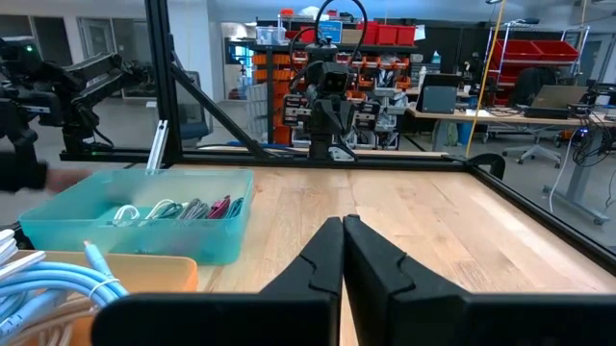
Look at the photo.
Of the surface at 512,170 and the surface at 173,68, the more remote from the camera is the surface at 512,170.
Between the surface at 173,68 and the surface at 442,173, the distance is 69 centimetres.
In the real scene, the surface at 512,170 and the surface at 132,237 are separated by 369 centimetres, point to point.
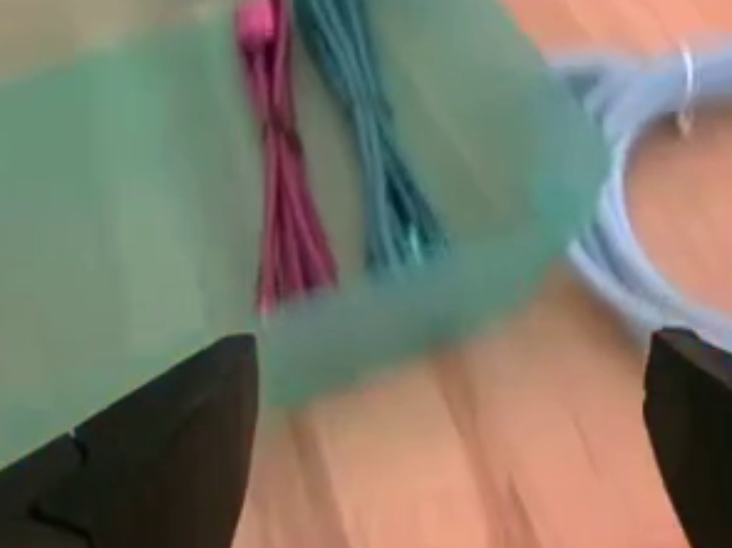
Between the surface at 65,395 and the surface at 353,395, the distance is 9 centimetres.
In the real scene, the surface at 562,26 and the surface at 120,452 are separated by 28 centimetres, point to point.
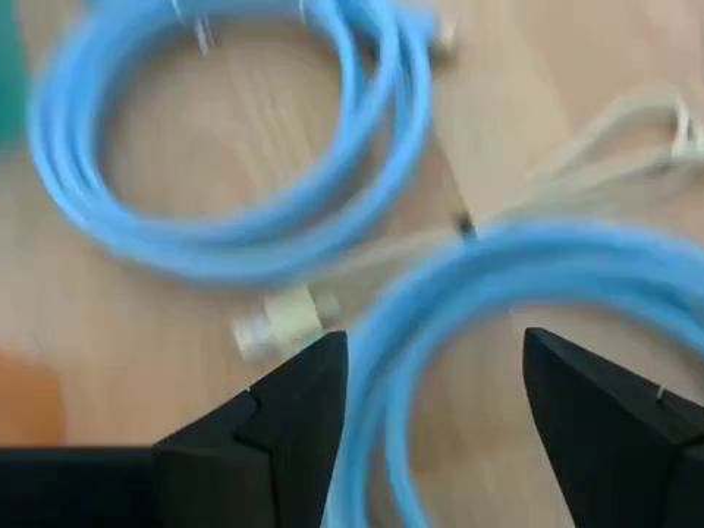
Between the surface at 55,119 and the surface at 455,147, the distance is 15 centimetres.
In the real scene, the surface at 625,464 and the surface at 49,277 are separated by 20 centimetres, point to point.
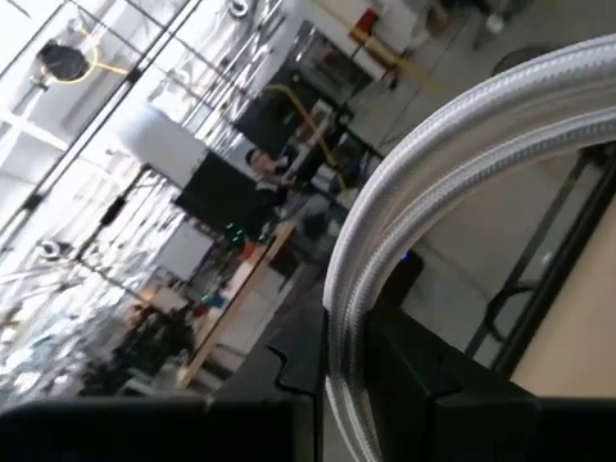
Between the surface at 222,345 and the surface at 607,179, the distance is 302 centimetres.
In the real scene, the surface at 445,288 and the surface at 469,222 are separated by 57 centimetres, point to point.
